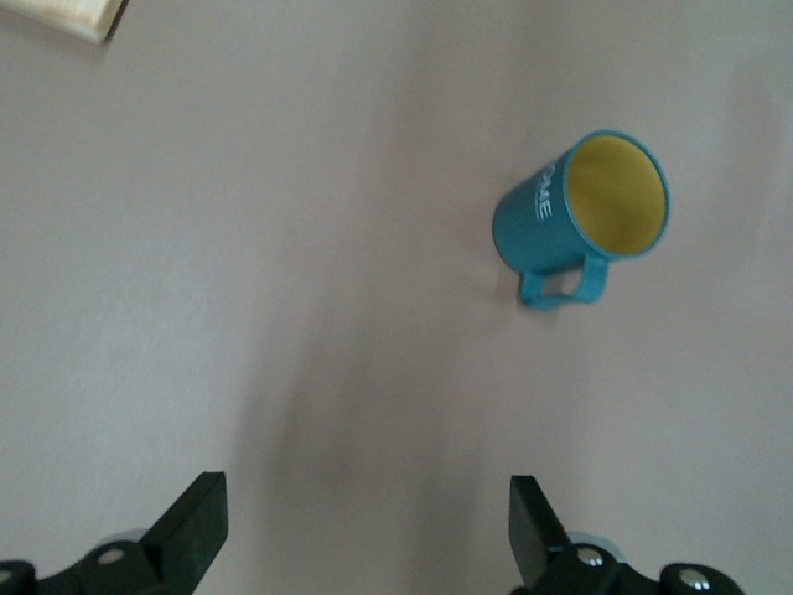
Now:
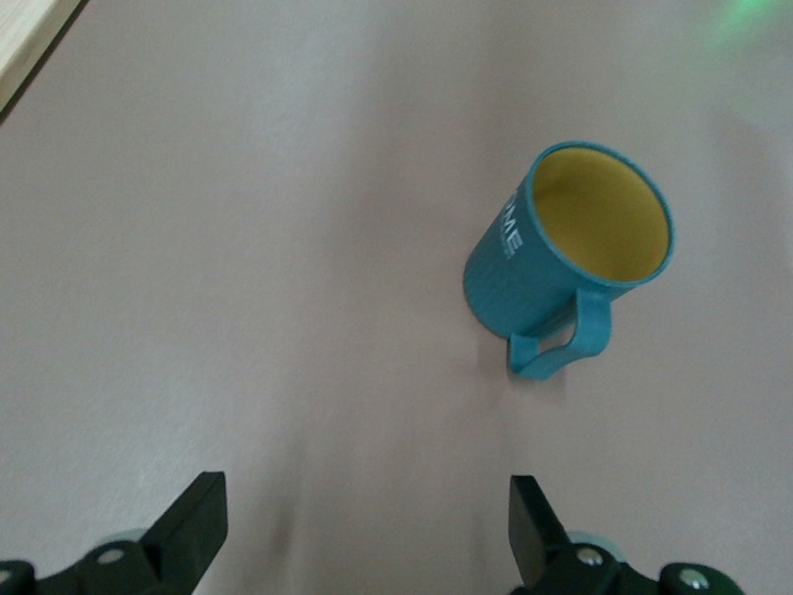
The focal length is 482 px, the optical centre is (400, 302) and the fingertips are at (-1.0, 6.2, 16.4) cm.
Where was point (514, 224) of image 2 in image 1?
[548, 196]
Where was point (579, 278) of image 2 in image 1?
[589, 249]
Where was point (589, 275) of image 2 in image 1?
[598, 249]
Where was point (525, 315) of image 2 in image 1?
[540, 262]
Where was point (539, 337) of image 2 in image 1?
[548, 277]
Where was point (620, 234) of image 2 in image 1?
[627, 208]
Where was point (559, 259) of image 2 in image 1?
[578, 233]
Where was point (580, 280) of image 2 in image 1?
[590, 250]
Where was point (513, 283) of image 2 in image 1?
[536, 238]
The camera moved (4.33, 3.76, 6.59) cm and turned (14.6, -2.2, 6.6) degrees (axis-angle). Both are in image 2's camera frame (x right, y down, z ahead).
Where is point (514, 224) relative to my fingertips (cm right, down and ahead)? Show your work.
Match in image 1: (548, 196)
Lens distortion: small
With the camera's turn undone = (548, 196) rotated by (-14.6, 2.2, -6.6) degrees = (558, 303)
Parallax in y = 303 - 224 = 79 px
Pixels from centre = 303 - 302 = 1 px
Depth = (focal length · move down - pixels from centre · move ahead) / parallax = (482 · 3.76 - 1 · 6.59) / 79 = (1812.32 - 6.59) / 79 = 1805.73 / 79 = 22.9 cm
Right of the camera = (x - centre x) · depth / focal length = (514 - 400) · 22.9 / 482 = 5.4 cm
Down from the camera = (y - centre y) · depth / focal length = (224 - 302) · 22.9 / 482 = -3.7 cm
From the fingertips = (right, down, depth) - fingertips = (5.4, -3.7, 22.9) - (-1.0, 6.2, 16.4) = (6.4, -9.9, 6.5) cm
Between the fingers? no
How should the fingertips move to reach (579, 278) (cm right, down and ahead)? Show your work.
Match in image 1: (589, 249)
Lens distortion: small
With the camera's turn undone = (589, 249) rotated by (-14.6, 2.2, -6.6) degrees = (610, 349)
Parallax in y = 349 - 278 = 71 px
Pixels from centre = 349 - 302 = 47 px
Depth = (focal length · move down - pixels from centre · move ahead) / parallax = (482 · 3.76 - 47 · 6.59) / 71 = (1812.32 - 309.73) / 71 = 1502.59 / 71 = 21.2 cm
Right of the camera = (x - centre x) · depth / focal length = (579 - 400) · 21.2 / 482 = 7.9 cm
Down from the camera = (y - centre y) · depth / focal length = (278 - 302) · 21.2 / 482 = -1.1 cm
From the fingertips = (right, down, depth) - fingertips = (7.9, -1.1, 21.2) - (-1.0, 6.2, 16.4) = (8.9, -7.3, 4.8) cm
Between the fingers? no
